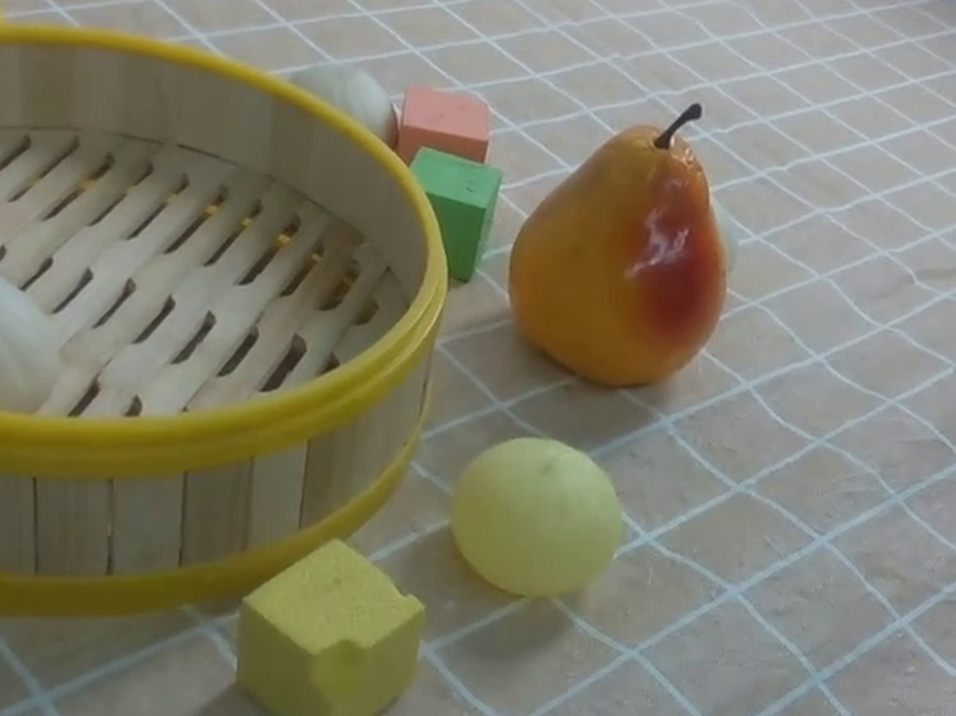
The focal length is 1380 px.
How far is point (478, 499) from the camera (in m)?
0.43
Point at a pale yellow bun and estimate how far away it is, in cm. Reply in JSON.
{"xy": [534, 516], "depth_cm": 42.2}
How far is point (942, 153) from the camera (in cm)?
82.8
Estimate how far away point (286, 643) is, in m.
0.36
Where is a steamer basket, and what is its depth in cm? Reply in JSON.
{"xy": [71, 442], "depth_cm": 35.0}
